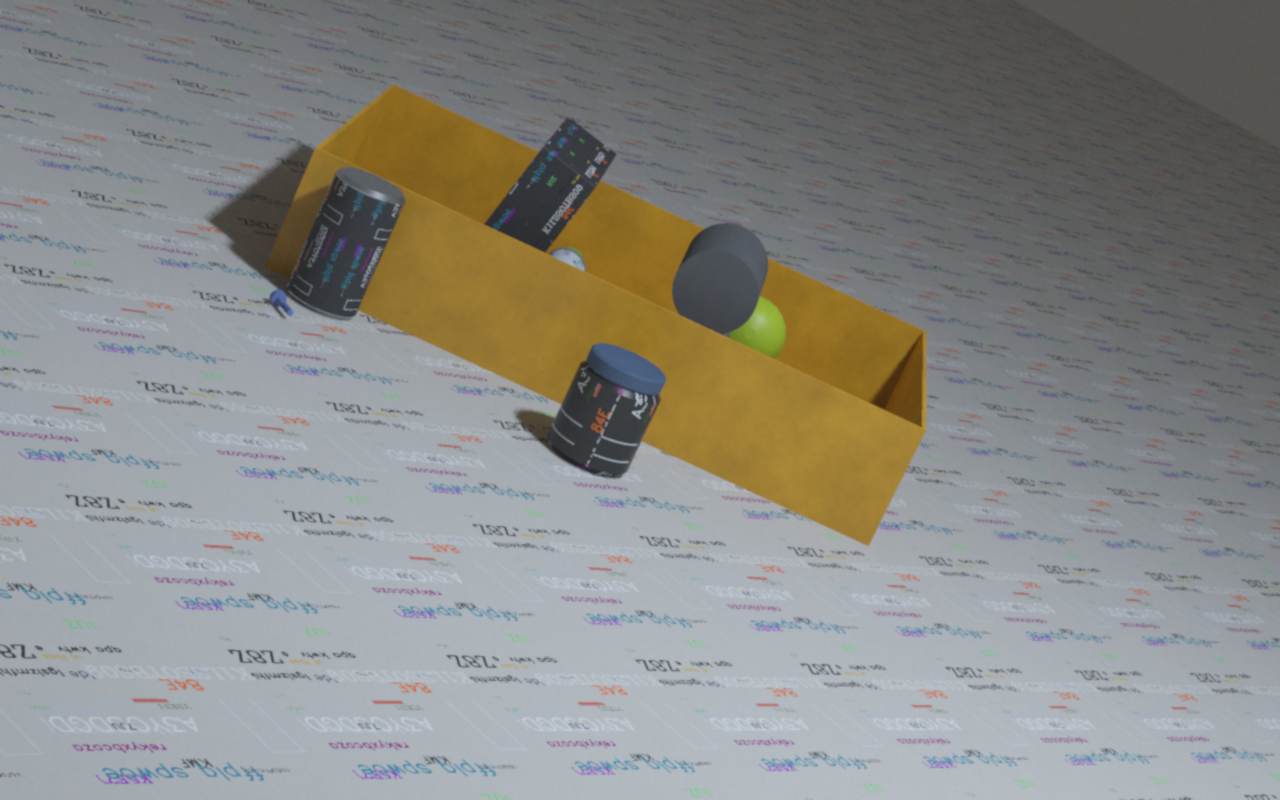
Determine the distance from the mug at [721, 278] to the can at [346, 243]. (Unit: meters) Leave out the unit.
0.34
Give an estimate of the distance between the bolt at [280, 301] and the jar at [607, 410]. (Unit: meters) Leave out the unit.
0.30
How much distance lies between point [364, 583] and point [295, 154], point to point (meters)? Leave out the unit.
1.11
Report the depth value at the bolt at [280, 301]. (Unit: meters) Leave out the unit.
2.60
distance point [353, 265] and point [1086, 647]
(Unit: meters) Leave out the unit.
0.74
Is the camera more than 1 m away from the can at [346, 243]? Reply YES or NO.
YES
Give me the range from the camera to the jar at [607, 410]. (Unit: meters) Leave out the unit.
2.54
